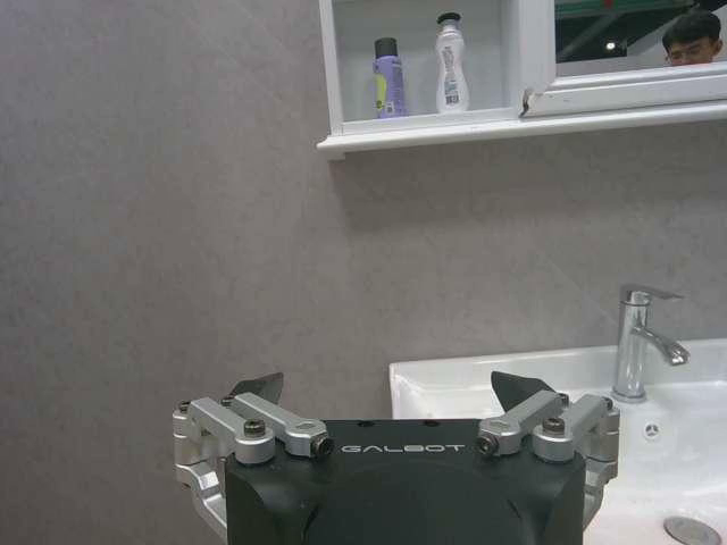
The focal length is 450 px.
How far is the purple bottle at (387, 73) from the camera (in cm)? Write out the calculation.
True span ≈ 11.7 cm
Edge pixels: (384, 37), (392, 116)
Span in the image = √((392 - 384)² + (116 - 37)²) = 79 px
Distance from the camera = focal length · true span / span in the image = 450 · 11.7 / 79 = 66.6 cm
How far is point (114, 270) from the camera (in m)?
0.807
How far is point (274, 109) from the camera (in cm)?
75.2
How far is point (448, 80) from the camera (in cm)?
66.0
